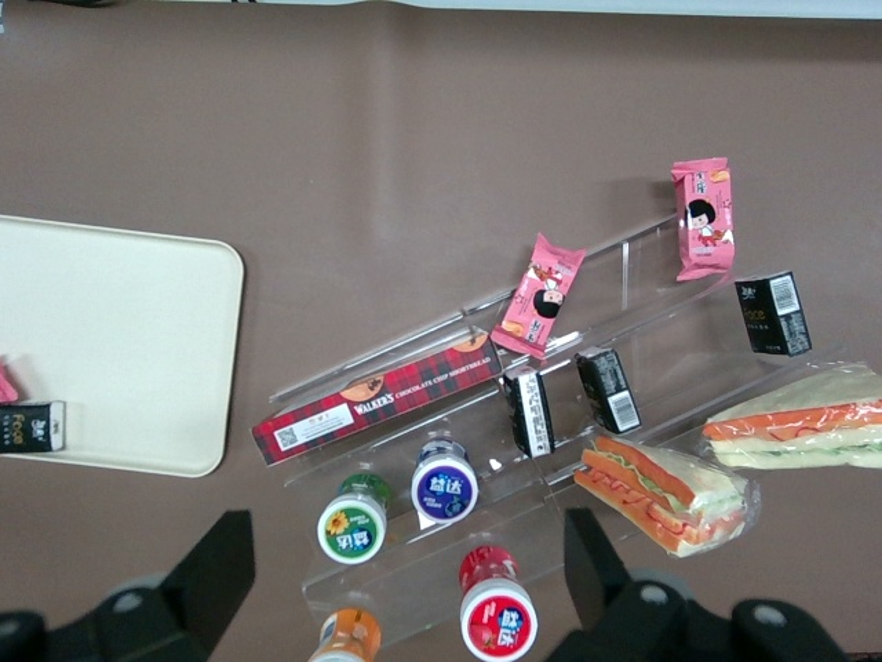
Operator: How much approach distance remains between the fingertips and the sandwich near x=802, y=433? [millimeters]
Robot: About 244mm
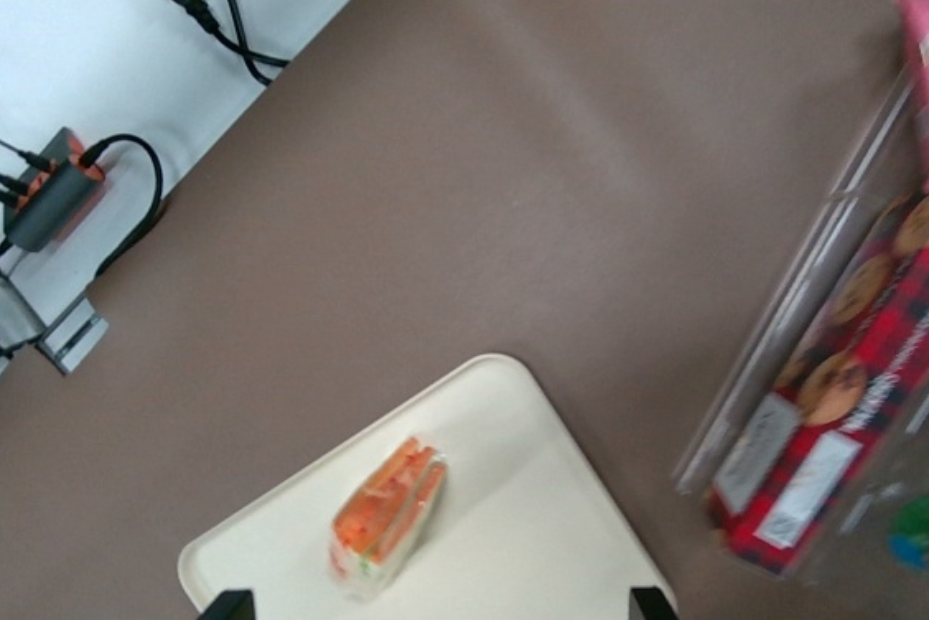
Operator: How much approach distance remains between the fingertips and the sandwich near x=384, y=513? [millimeters]
Robot: About 290mm
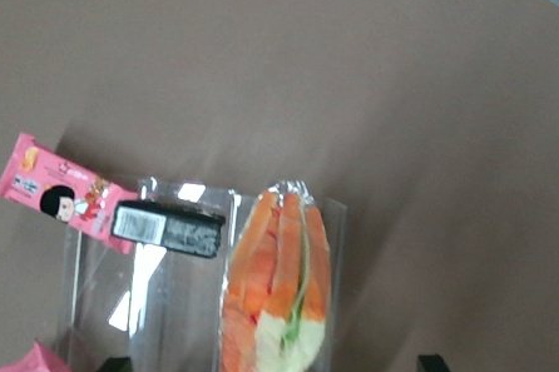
Operator: How much approach distance remains between the fingertips and the sandwich near x=281, y=308? [millimeters]
Robot: About 62mm
